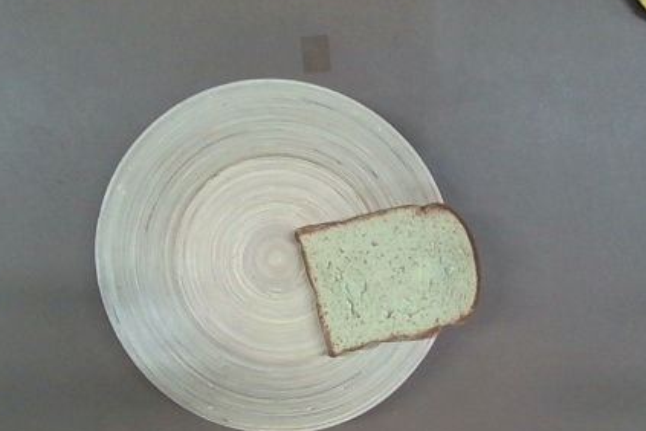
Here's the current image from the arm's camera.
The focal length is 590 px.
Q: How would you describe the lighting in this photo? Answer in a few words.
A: Dull, soft and fairly even
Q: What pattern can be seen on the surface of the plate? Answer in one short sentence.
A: The plate has fine concentric rings spreading out from its centre.
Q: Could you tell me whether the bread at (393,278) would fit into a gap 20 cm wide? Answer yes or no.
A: Yes
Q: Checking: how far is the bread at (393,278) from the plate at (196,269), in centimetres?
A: About 17.7 cm.
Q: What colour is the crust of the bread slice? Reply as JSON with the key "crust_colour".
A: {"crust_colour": "brown"}
